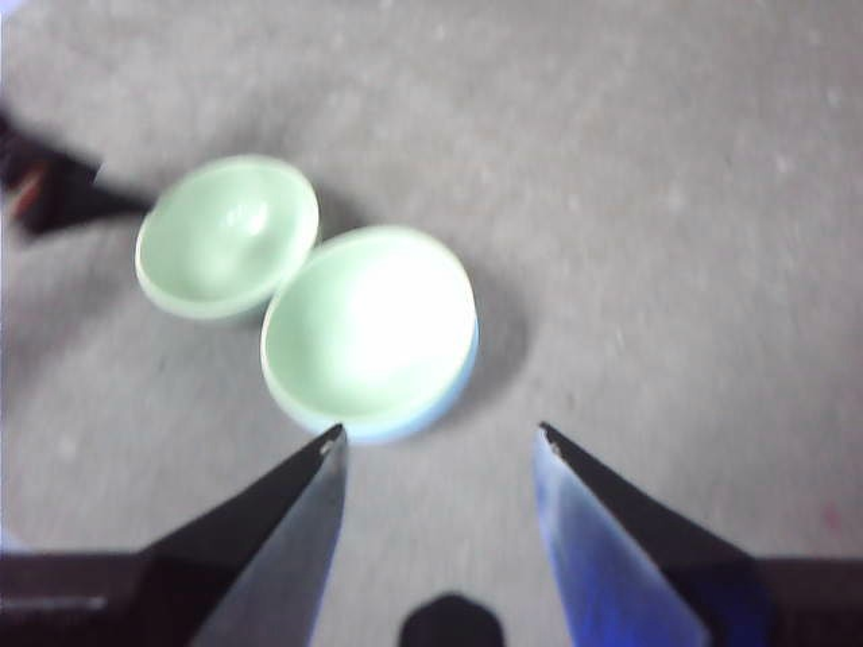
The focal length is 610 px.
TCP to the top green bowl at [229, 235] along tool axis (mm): 371
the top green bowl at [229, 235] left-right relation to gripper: left
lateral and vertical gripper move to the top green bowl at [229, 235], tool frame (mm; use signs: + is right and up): [-171, -41]
